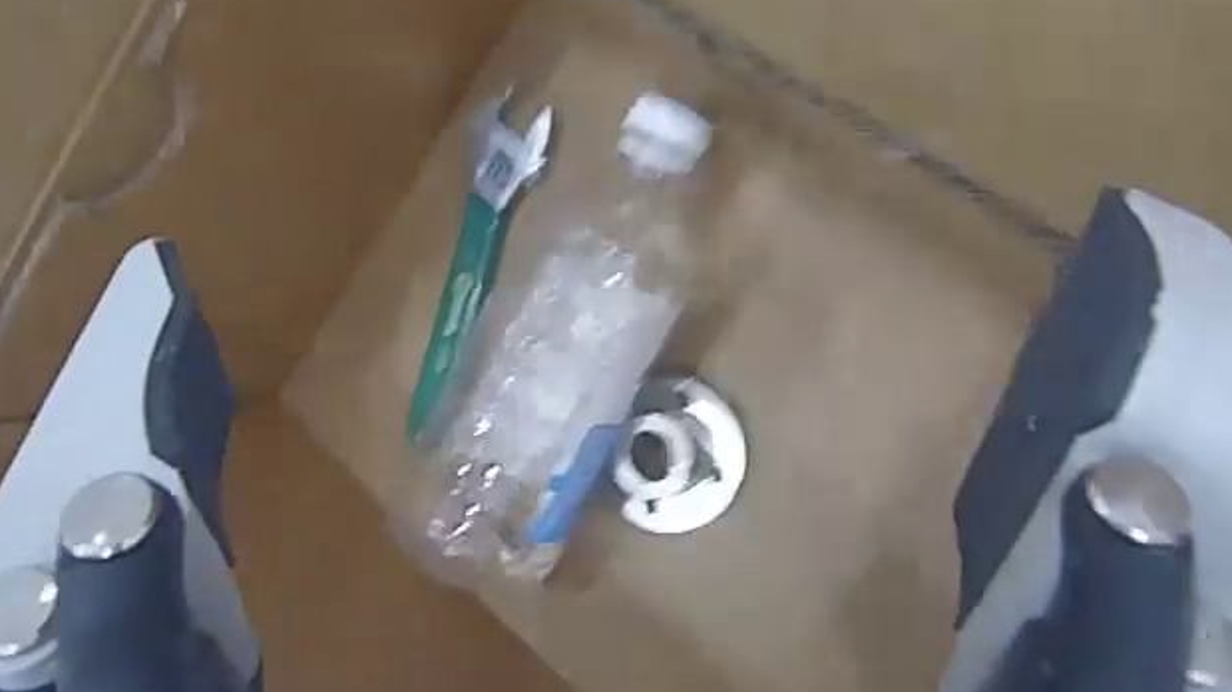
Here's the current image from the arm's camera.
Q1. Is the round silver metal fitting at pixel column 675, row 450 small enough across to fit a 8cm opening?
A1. yep

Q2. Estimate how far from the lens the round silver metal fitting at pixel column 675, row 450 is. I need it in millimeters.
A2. In this image, the depth of the round silver metal fitting at pixel column 675, row 450 is roughly 342mm.

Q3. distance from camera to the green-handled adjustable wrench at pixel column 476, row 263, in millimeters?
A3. Along the camera's viewing axis, the green-handled adjustable wrench at pixel column 476, row 263 is 393mm out.

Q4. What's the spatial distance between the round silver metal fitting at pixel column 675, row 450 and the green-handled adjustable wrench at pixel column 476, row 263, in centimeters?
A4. The actual distance between the round silver metal fitting at pixel column 675, row 450 and the green-handled adjustable wrench at pixel column 476, row 263 is close to 11.4cm.

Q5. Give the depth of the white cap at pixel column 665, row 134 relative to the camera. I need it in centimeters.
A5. From the viewpoint of this photo, the white cap at pixel column 665, row 134 is 33.7cm away.

